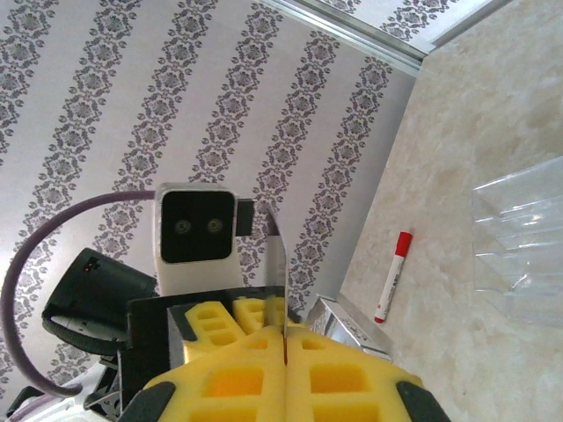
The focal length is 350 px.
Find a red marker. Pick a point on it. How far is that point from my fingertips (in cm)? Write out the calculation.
Where the fingertips would meet: pixel (284, 345), depth: about 9.3 cm
Red marker: pixel (393, 277), depth: about 52.8 cm
Ahead = object depth - fingertip depth = 52.8 - 9.3 = 43.5 cm
Right of the fingertips: about 17.0 cm
Down from the fingertips: about 6.0 cm
Straight-line distance = sqrt(ahead^2 + right^2 + down^2) = sqrt(43.5^2 + 17.0^2 + 6.0^2) = 47.1 cm
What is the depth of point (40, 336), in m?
0.667
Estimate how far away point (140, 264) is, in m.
0.690
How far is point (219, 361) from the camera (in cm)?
7.1
